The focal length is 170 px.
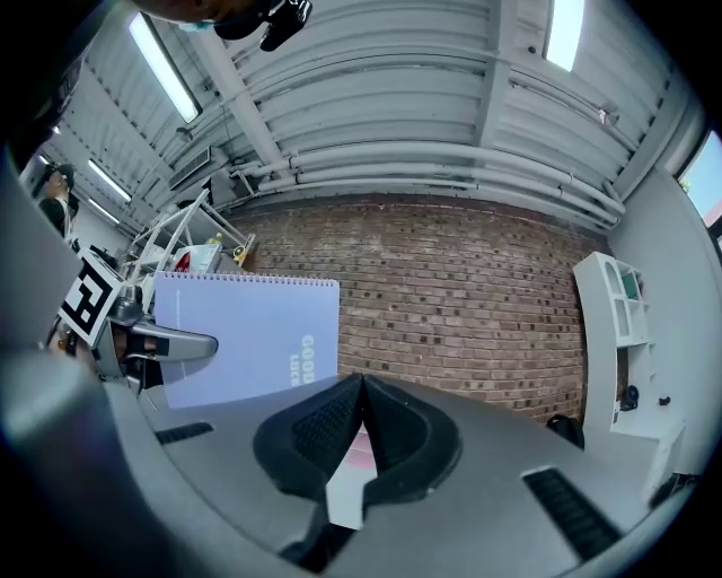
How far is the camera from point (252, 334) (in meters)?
0.20

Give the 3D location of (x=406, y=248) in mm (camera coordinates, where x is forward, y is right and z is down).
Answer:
(1160, 317, -280)

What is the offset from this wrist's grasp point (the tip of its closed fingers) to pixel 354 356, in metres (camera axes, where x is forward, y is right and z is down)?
(0.843, -0.033, 0.341)

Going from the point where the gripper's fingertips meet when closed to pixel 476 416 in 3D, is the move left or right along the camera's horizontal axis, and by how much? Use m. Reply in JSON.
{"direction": "right", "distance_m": 0.056}

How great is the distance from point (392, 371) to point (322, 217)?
1.35 meters

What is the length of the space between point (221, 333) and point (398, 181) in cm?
149.0

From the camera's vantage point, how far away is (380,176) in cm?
125.7

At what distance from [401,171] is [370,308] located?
1.08m

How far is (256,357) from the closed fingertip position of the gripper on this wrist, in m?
0.17

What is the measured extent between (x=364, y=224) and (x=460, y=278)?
82.5cm

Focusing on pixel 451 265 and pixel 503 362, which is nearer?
pixel 503 362

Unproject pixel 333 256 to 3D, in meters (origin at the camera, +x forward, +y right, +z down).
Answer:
(1.244, -0.212, -0.237)

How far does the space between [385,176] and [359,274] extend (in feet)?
2.84

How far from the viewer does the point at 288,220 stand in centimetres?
152.2

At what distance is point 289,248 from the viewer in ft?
4.49

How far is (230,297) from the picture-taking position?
18.3cm

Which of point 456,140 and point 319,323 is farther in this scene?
point 456,140

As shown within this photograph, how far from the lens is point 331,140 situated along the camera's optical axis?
1322 millimetres

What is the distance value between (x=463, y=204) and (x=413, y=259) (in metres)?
0.73

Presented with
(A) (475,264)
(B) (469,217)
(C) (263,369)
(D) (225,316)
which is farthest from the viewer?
(B) (469,217)

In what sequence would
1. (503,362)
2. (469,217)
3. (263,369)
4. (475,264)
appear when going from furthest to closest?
(469,217) → (475,264) → (503,362) → (263,369)

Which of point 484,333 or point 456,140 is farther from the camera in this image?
point 456,140

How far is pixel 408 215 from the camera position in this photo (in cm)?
128.0

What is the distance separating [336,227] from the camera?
135.6 centimetres

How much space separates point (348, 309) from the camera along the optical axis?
3.500 ft

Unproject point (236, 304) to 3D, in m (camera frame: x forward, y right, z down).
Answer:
(0.187, -0.159, 0.020)

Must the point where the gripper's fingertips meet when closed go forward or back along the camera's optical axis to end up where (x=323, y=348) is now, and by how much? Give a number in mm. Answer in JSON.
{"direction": "forward", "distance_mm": 140}
